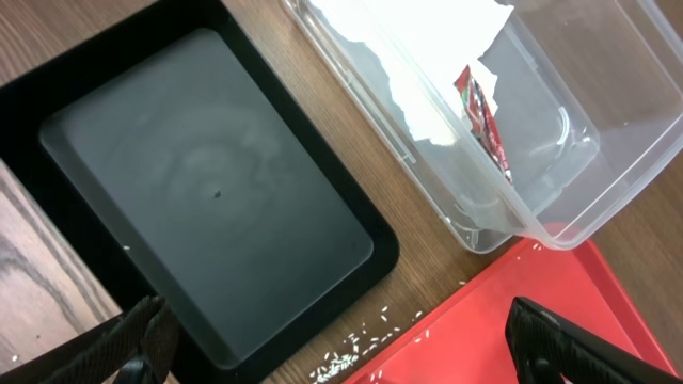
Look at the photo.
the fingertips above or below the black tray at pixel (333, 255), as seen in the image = below
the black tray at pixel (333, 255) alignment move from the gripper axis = 8 millimetres to the left, then 111 millimetres down
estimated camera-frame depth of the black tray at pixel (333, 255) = 303 millimetres
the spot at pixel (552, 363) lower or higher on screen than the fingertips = lower
